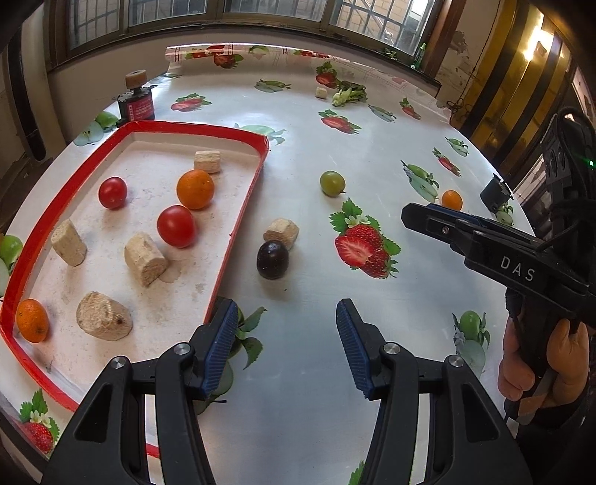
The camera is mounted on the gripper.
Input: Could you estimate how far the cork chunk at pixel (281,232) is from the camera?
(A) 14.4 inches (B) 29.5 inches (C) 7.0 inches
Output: (C)
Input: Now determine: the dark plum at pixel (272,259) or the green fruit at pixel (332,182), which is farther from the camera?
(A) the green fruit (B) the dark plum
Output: (A)
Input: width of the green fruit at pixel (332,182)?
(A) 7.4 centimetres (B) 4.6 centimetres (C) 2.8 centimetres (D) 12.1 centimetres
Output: (C)
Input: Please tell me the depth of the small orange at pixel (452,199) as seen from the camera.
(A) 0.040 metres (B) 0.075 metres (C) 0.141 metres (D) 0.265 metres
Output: (D)
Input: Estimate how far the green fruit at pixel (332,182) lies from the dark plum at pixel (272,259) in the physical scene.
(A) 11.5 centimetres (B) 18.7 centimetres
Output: (A)
